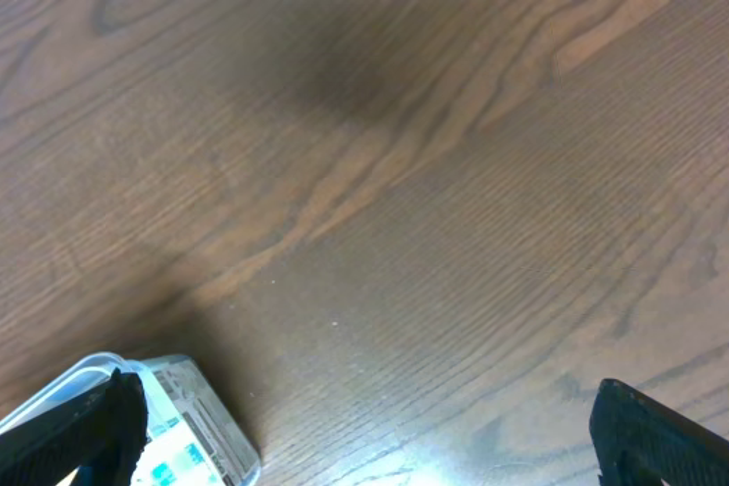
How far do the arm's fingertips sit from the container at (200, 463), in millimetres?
229 millimetres
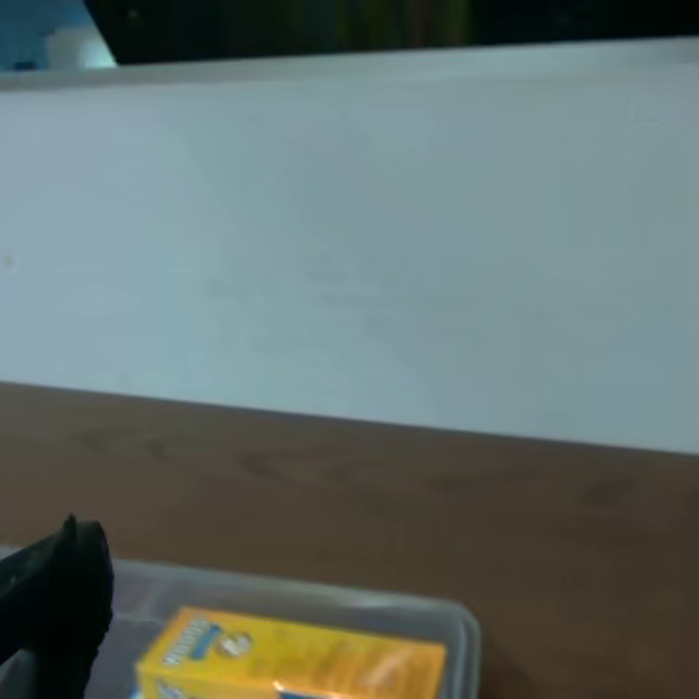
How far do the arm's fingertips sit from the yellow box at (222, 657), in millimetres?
244 millimetres
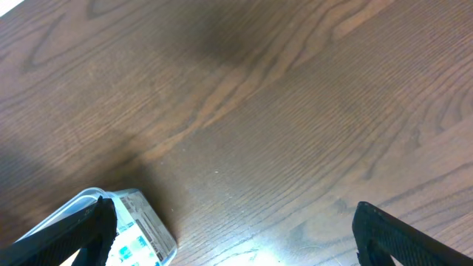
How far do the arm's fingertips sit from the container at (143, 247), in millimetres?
231 millimetres
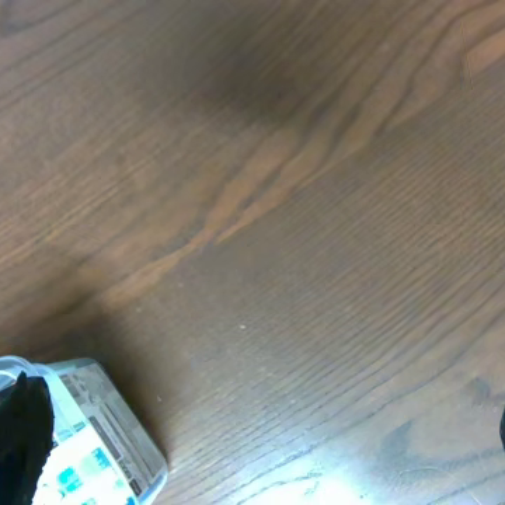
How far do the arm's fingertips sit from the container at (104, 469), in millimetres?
231 millimetres
